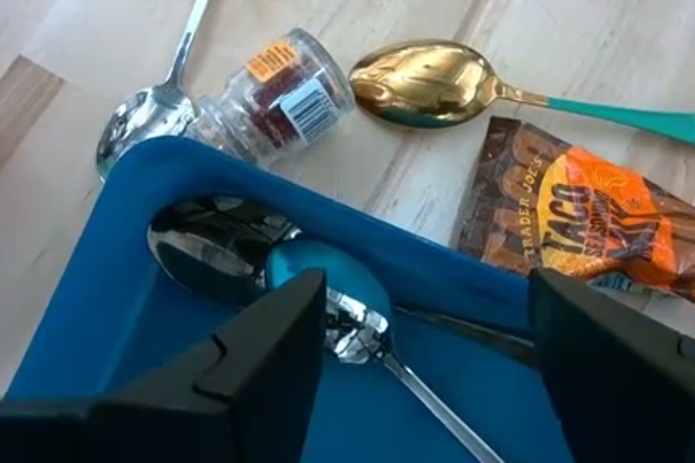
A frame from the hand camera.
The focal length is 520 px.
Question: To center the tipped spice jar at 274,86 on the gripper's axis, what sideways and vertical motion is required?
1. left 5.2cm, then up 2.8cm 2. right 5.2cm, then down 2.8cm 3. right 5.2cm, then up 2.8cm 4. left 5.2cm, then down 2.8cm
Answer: 1

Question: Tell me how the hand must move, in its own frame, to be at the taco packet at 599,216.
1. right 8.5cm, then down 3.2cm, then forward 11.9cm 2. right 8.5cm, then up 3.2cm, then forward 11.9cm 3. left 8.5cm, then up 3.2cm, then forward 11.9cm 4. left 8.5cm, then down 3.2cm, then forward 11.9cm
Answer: 1

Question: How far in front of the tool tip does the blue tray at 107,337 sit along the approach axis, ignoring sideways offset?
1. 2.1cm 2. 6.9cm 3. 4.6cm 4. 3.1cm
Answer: 2

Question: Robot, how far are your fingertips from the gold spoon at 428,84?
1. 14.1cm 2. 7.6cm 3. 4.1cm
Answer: 1

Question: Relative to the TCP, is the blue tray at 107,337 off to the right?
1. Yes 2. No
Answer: 2

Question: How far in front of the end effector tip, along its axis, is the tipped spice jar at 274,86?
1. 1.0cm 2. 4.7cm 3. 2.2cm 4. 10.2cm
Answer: 4

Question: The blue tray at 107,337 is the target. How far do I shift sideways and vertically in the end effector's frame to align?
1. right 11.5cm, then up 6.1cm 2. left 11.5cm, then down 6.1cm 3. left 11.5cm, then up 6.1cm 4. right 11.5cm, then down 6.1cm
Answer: 2

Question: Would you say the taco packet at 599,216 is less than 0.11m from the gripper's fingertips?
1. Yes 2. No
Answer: 2

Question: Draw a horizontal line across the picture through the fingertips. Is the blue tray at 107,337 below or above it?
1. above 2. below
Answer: 2

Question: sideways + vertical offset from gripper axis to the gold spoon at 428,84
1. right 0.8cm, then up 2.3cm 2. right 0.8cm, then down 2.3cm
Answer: 1

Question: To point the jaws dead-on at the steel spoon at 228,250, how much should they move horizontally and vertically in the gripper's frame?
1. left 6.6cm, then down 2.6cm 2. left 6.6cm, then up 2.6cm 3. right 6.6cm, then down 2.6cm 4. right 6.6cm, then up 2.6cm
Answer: 1

